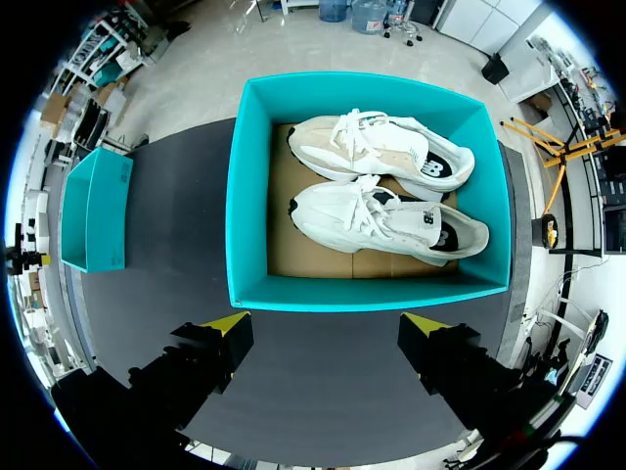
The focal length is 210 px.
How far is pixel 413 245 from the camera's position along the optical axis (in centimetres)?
23.1

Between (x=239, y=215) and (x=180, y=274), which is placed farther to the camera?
(x=180, y=274)

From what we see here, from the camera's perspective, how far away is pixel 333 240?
0.279 m

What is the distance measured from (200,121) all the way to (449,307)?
0.826m

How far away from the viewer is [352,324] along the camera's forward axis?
1.131ft

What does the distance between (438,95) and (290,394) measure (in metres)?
0.610

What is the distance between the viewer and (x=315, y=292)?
0.832 feet

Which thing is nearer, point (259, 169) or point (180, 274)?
point (259, 169)

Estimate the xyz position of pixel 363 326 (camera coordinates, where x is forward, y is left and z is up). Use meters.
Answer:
(0.345, -0.066, -0.154)

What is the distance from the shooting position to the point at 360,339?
1.131ft

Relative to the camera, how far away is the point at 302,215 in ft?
0.921

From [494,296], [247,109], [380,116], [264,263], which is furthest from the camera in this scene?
[494,296]

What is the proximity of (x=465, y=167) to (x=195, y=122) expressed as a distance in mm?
707

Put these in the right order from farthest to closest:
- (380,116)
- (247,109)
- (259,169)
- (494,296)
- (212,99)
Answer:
1. (212,99)
2. (494,296)
3. (259,169)
4. (380,116)
5. (247,109)

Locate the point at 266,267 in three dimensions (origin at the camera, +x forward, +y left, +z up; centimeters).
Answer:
(32.9, 9.9, -4.4)

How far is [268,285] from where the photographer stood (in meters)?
0.276

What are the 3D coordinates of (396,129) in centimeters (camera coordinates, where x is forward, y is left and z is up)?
(24.4, -9.7, 15.5)

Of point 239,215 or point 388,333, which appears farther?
point 388,333

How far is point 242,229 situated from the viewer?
0.230 meters

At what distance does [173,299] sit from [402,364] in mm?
506

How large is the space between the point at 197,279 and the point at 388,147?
40.9cm

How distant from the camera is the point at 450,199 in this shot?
1.099 ft

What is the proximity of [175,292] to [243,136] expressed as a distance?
0.351m
